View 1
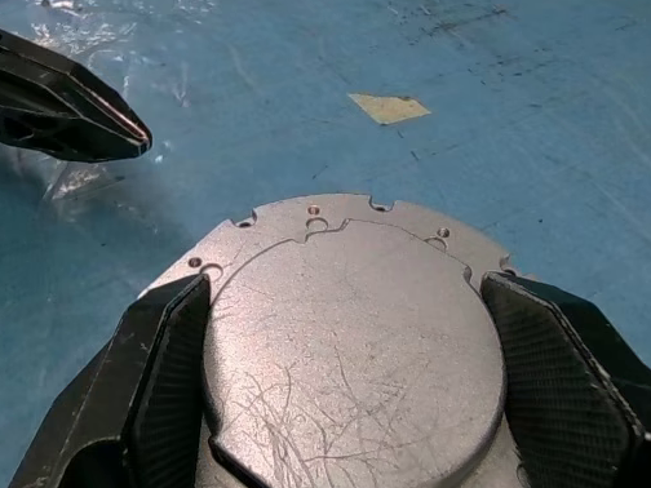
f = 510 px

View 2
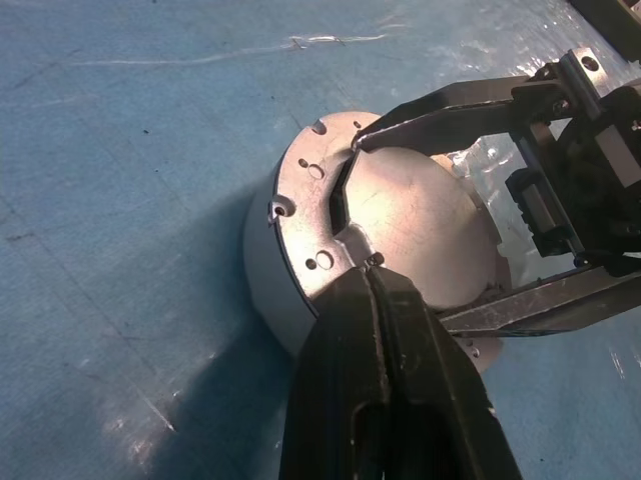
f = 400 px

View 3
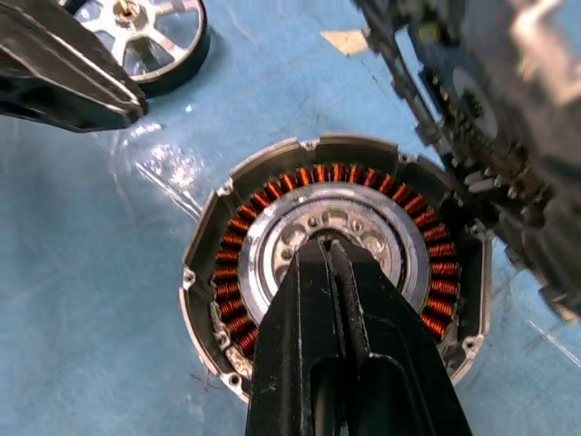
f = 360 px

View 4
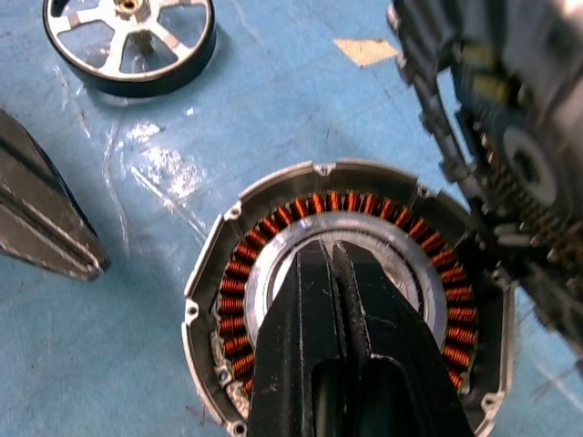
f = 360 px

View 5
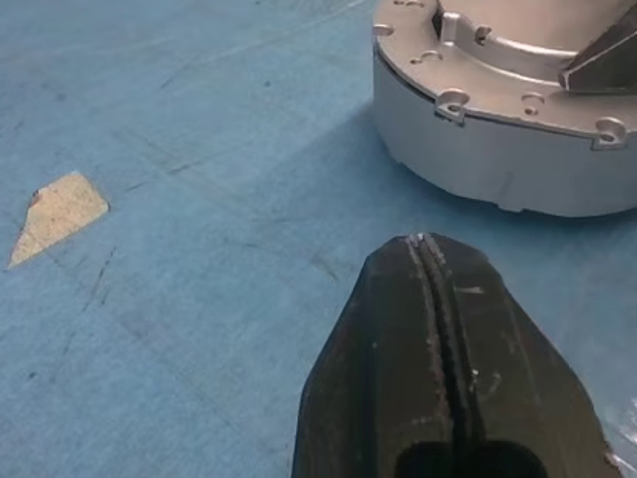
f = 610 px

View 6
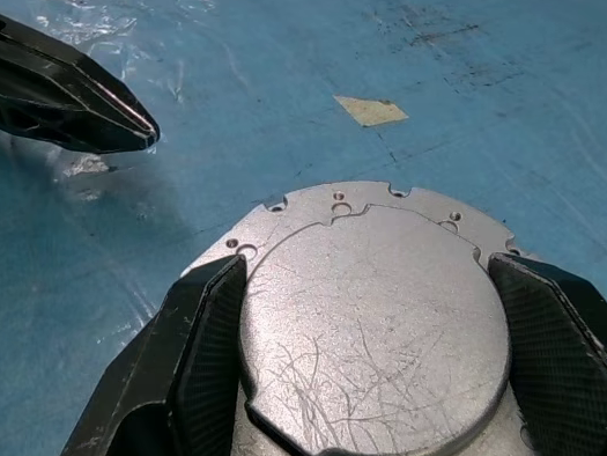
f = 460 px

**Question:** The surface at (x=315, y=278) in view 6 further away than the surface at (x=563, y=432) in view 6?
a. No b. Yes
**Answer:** b

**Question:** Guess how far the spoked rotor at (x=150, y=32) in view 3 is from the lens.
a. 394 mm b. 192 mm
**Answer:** b

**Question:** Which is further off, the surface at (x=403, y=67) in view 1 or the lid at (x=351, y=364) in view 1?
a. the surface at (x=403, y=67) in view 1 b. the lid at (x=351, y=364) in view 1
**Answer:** a

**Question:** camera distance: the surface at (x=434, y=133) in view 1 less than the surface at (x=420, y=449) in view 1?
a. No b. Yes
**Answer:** a

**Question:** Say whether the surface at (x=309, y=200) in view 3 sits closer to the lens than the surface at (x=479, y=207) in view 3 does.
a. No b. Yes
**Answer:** a

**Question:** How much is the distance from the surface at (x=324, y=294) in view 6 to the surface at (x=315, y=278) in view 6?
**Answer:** 5 mm

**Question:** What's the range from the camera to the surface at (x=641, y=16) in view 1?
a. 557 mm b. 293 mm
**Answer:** b

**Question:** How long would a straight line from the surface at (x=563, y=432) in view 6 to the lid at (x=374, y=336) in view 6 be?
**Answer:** 35 mm

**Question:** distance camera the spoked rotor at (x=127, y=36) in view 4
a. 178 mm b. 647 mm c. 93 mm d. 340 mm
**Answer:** a

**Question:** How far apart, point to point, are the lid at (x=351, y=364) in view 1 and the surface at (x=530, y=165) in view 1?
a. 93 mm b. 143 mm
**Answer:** b

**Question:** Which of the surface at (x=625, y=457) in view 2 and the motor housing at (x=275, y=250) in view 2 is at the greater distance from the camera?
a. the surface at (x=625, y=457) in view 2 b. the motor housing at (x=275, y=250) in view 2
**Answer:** a

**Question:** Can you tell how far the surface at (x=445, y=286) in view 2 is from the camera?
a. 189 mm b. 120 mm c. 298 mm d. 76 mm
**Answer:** b

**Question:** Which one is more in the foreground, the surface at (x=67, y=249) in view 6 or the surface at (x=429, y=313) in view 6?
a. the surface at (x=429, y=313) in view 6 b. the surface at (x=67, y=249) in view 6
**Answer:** a

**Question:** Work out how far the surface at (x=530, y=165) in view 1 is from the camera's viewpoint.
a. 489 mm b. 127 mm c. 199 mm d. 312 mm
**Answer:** c

